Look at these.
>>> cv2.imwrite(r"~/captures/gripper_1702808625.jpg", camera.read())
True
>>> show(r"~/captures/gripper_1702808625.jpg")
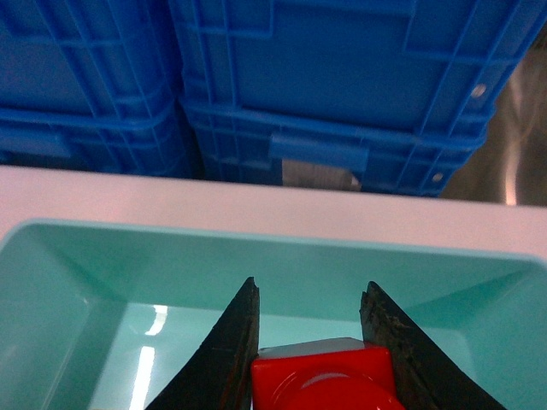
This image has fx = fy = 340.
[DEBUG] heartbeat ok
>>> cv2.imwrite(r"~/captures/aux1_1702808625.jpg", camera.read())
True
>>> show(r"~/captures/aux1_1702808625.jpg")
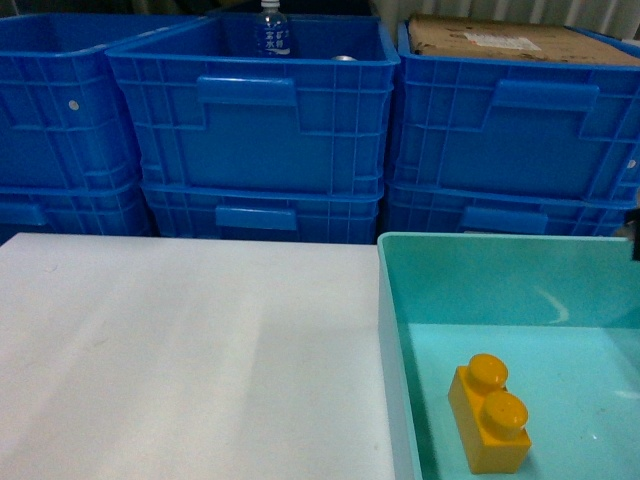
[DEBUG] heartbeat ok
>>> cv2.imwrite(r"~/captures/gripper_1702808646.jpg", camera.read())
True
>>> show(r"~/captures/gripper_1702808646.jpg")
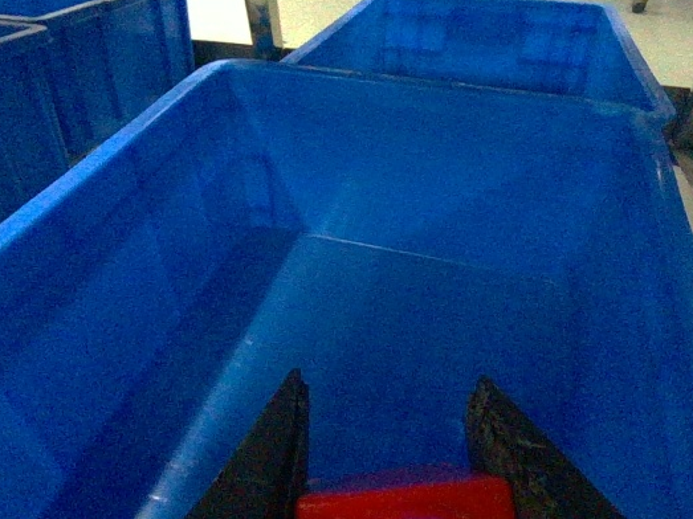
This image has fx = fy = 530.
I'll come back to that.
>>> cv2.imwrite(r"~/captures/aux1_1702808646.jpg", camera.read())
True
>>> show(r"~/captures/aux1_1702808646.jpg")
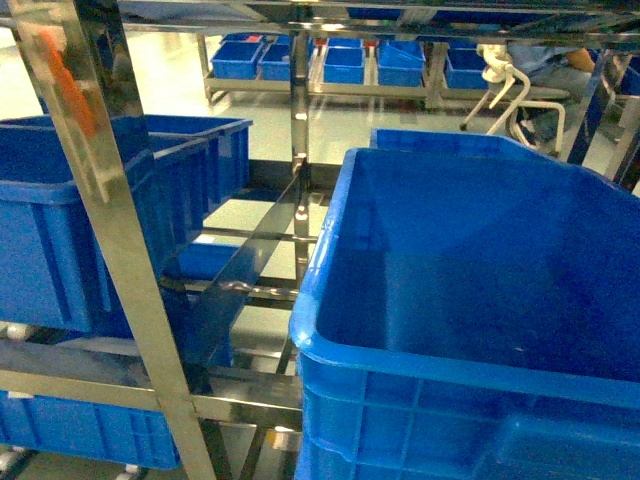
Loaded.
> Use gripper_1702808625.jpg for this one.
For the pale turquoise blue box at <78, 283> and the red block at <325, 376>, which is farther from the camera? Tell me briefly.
The pale turquoise blue box, I'd say.
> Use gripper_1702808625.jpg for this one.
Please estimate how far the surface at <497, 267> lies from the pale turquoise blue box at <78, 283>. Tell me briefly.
The distance is about 276 mm.
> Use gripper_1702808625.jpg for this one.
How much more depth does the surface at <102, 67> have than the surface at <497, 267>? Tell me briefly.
About 99 mm further away.
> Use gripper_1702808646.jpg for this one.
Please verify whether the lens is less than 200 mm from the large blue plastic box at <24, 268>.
no
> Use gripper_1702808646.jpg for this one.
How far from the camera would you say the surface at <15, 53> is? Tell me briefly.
It's roughly 530 mm from the lens.
